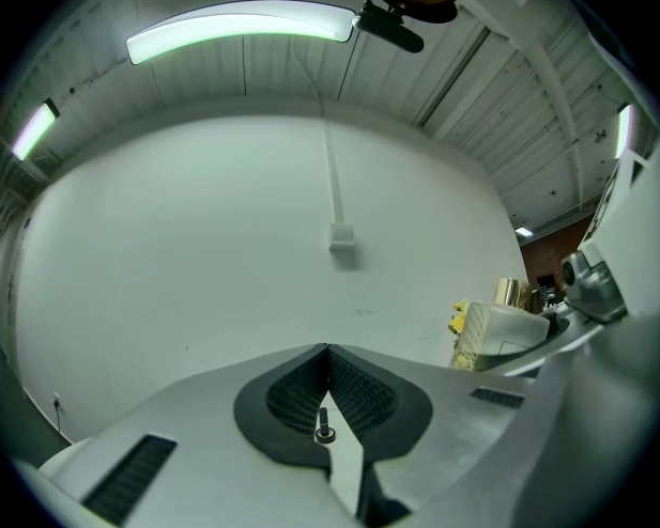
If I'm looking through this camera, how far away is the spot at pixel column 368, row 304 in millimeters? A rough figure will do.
roughly 542 millimeters
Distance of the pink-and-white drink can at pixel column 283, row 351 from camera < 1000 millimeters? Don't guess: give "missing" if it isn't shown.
missing
